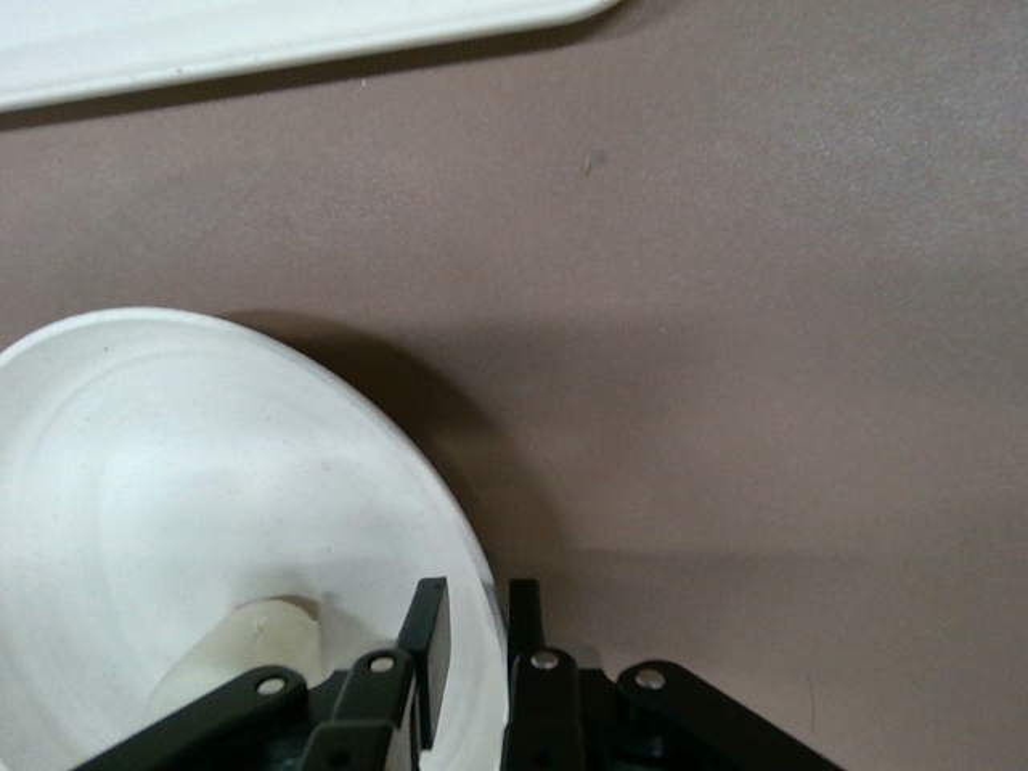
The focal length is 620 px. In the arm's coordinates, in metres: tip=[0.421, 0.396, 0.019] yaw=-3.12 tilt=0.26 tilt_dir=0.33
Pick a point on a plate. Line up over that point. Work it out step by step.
Plate: at (195, 473)
Where the gripper would land: (480, 607)
Error right in the image: about -0.093 m
Error up in the image: about 0.029 m
Image right, in the arm's axes = (cos(yaw), sin(yaw)) = (cos(-3.12), sin(-3.12)) = (-1.000, -0.022)
Image up, in the arm's axes = (-sin(yaw), cos(yaw)) = (0.022, -1.000)
Move = error right * image right + error up * image up = -0.093 * (-1.000, -0.022) + 0.029 * (0.022, -1.000) = (0.094, -0.027) m
New position = tip + move = (0.421, 0.396) + (0.094, -0.027) = (0.515, 0.369) m
Distance to move = sqrt(0.094^2 + (-0.027)^2) = 0.098 m
Lined up before moving (within 0.02 m)? 0.098 >= 0.02, so no
